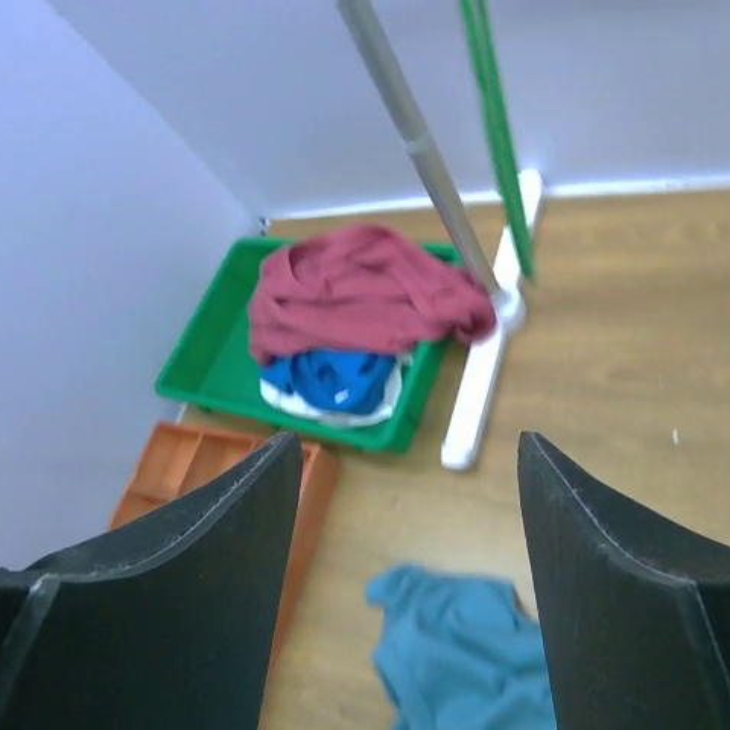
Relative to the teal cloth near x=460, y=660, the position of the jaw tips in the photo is higher.
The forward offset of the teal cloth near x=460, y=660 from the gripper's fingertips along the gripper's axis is 44 millimetres.
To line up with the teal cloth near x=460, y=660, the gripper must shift right.
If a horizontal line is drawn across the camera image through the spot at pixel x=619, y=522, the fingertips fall above it.
